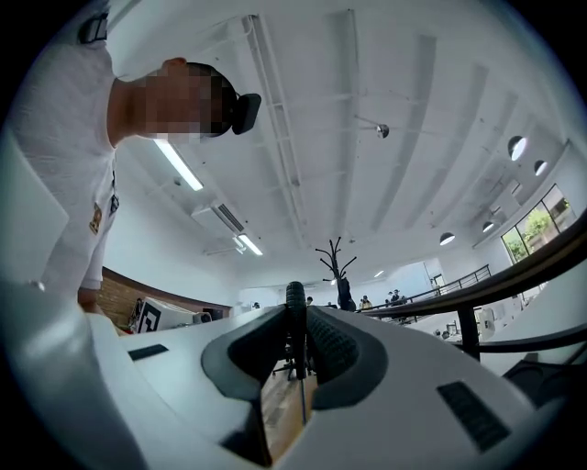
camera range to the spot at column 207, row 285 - 3.8m.
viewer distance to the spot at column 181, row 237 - 3.2m.
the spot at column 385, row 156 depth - 2.7m.
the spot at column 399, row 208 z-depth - 4.2m.
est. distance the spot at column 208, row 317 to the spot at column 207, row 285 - 4.7m.
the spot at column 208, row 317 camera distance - 0.2m.
